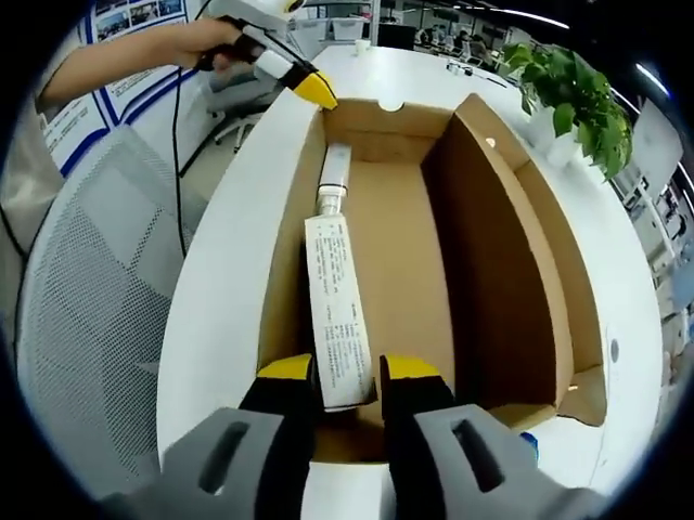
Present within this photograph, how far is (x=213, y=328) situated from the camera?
0.563ft

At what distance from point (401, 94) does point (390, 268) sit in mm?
463

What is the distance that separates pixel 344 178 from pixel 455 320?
0.171 m

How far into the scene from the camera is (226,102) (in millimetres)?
1255

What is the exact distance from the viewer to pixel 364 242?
0.215 metres

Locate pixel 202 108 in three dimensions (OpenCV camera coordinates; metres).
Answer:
(-1.242, -1.256, 1.346)

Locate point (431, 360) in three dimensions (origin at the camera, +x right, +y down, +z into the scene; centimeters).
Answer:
(6.6, 8.3, 16.1)

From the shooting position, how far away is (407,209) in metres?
0.237

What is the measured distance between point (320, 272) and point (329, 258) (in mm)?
10

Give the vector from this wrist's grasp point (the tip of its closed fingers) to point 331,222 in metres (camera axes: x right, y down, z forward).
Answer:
(-0.022, -0.077, 0.020)

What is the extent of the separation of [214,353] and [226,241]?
117 mm

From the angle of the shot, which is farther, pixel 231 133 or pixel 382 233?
pixel 231 133

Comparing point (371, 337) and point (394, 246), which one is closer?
point (371, 337)

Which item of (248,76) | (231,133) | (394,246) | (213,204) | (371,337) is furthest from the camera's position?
(231,133)

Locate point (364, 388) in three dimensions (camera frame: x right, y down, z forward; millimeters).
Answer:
(8, 65, 98)

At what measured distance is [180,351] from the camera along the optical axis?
15.7 centimetres

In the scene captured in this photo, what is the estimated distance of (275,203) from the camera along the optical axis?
244mm

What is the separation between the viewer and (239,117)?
5.347 ft

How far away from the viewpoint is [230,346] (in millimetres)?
166

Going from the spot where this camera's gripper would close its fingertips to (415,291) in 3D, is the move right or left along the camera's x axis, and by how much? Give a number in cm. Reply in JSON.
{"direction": "right", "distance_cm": 4.7}

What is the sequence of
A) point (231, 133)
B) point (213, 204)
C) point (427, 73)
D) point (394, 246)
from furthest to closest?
point (231, 133) > point (427, 73) > point (213, 204) > point (394, 246)

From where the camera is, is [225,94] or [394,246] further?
[225,94]

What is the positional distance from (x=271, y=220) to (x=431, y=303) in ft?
0.584

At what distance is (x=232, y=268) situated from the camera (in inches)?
7.98

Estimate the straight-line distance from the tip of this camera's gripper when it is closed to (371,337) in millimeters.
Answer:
45

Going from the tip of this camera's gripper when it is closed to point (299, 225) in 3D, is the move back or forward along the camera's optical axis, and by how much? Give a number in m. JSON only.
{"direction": "forward", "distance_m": 0.037}

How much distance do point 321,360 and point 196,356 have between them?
0.137 m
